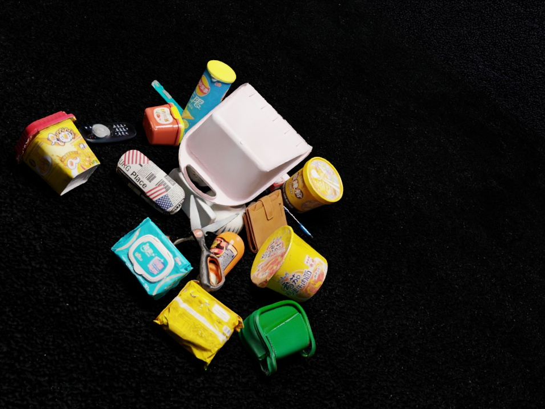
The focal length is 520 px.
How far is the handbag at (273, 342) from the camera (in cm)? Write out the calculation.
Edges: (243, 343), (306, 313)
Actual span ≈ 13.1 cm
Span in the image = √((306 − 243)² + (343 − 313)²) = 70 px
Distance from the camera = focal length × actual span / span in the image = 520 × 13.1 / 70 = 97.3 cm
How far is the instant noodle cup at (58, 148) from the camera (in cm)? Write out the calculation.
Edges: (34, 121), (71, 189)
Actual span ≈ 15.0 cm
Span in the image = √((71 − 34)² + (189 − 121)²) = 77 px
Distance from the camera = focal length × actual span / span in the image = 520 × 15.0 / 77 = 101.3 cm
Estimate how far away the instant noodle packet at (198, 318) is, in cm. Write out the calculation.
Edges: (173, 298), (225, 343)
Actual span ≈ 12.1 cm
Span in the image = √((225 − 173)² + (343 − 298)²) = 69 px
Distance from the camera = focal length × actual span / span in the image = 520 × 12.1 / 69 = 91.2 cm
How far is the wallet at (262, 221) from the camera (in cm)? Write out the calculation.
Edges: (280, 190), (254, 252)
Actual span ≈ 15.3 cm
Span in the image = √((280 − 254)² + (252 − 190)²) = 67 px
Distance from the camera = focal length × actual span / span in the image = 520 × 15.3 / 67 = 118.7 cm
